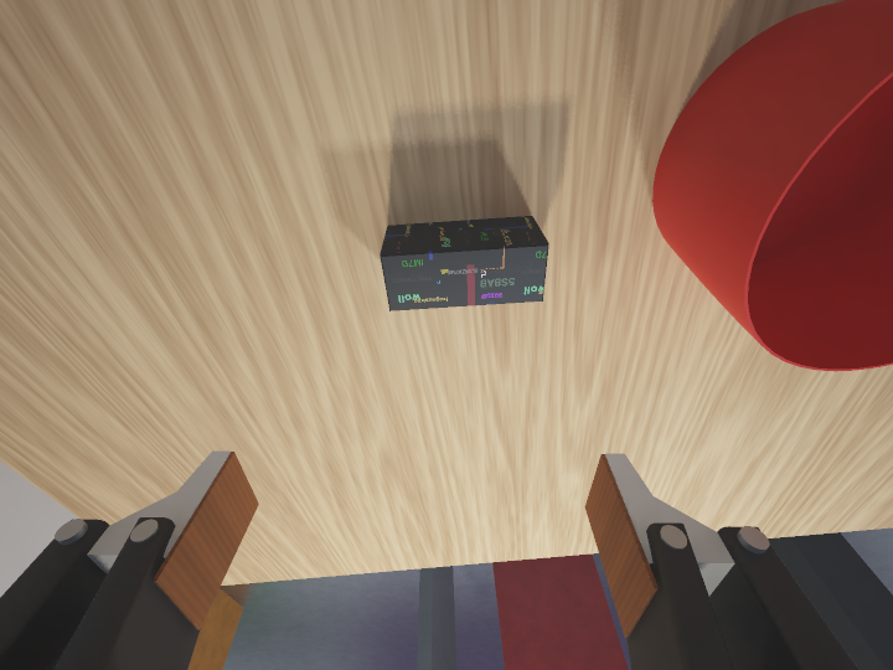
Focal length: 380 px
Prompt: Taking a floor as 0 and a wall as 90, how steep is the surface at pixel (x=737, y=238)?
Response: 88°

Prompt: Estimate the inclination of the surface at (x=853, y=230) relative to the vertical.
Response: 5°

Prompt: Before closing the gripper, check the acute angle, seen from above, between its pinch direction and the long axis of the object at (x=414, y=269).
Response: 2°

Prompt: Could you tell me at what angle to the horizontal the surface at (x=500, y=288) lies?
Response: 0°

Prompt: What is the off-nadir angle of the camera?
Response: 37°

